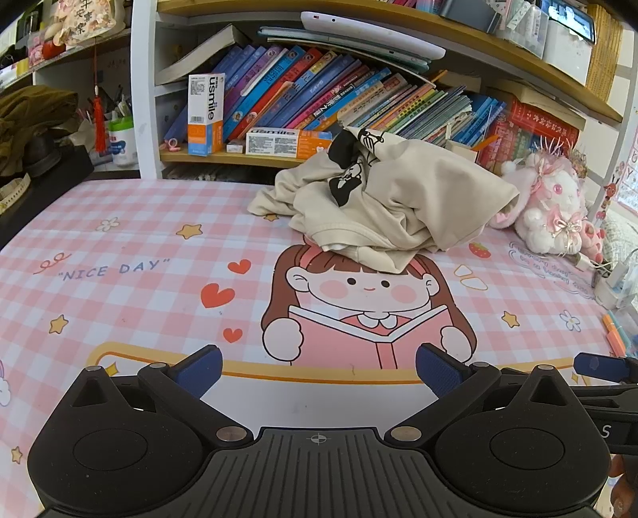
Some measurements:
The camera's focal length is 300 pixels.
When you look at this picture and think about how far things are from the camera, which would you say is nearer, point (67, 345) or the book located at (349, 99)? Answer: point (67, 345)
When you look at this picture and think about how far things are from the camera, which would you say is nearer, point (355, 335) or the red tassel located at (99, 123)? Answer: point (355, 335)
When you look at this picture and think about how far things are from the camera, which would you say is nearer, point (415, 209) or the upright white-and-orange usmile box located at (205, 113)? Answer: point (415, 209)
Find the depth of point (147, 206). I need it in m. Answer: roughly 0.381 metres
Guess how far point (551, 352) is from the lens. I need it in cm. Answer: roughly 24.5 centimetres
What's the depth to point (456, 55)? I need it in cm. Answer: roughly 40.7 centimetres
